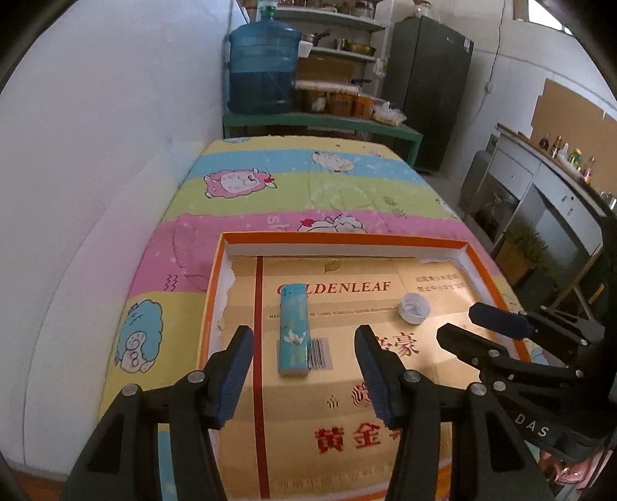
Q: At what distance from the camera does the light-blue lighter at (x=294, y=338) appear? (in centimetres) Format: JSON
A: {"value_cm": 16.8}
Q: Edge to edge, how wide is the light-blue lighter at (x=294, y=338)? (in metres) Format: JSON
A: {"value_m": 0.022}
